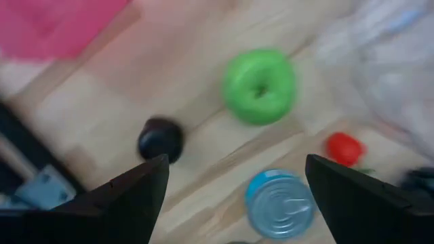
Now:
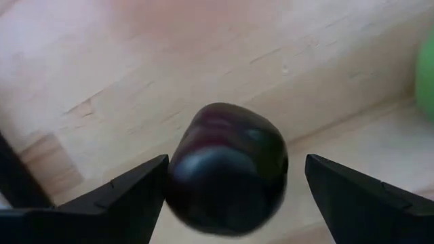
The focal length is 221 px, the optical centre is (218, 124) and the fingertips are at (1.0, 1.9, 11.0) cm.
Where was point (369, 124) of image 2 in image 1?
[218, 119]
